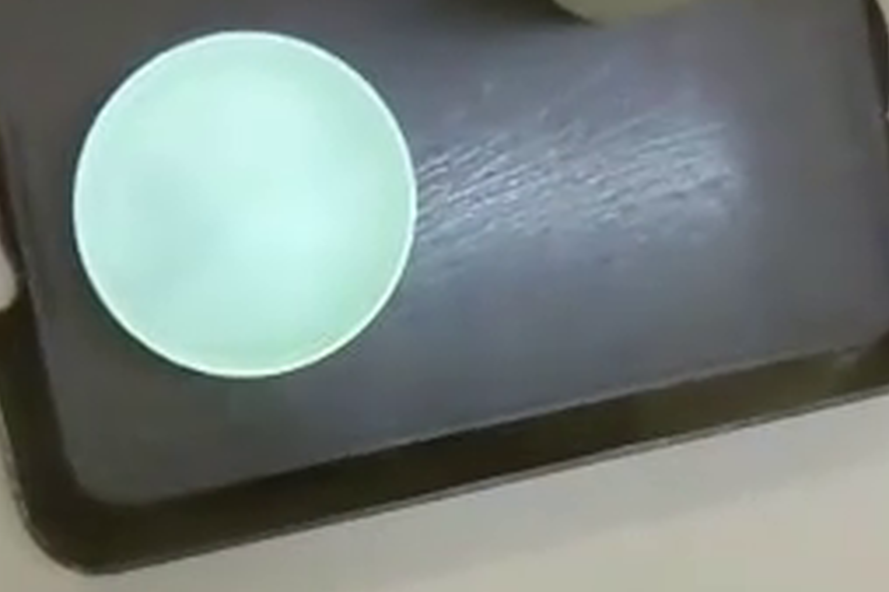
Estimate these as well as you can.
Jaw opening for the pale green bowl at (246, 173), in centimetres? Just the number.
11.5
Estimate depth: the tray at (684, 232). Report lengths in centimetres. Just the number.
50.1
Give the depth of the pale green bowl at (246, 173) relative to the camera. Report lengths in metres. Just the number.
0.444
